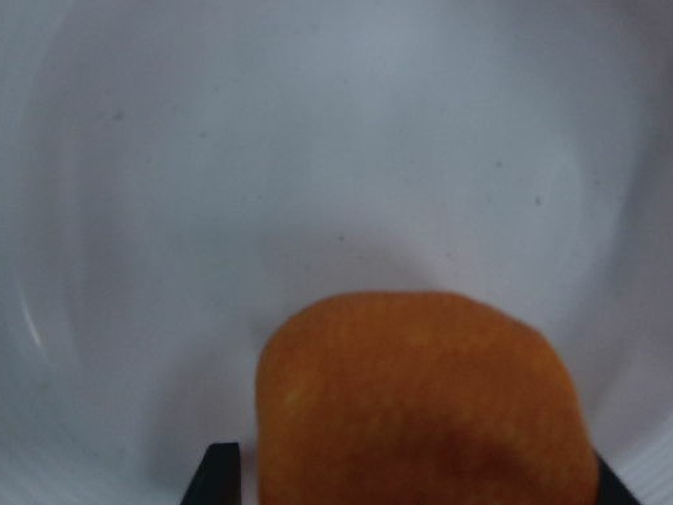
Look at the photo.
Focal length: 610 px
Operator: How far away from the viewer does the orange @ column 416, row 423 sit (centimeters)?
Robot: about 11.5 cm
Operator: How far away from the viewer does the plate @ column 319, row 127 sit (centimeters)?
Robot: about 13.5 cm
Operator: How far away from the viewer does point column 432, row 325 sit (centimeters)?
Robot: about 12.8 cm
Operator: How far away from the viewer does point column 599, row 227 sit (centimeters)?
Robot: about 15.1 cm
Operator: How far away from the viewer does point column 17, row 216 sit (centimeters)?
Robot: about 12.0 cm
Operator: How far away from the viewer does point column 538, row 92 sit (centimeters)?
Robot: about 13.4 cm
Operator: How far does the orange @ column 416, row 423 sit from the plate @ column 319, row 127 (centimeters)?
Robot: about 6.6 cm
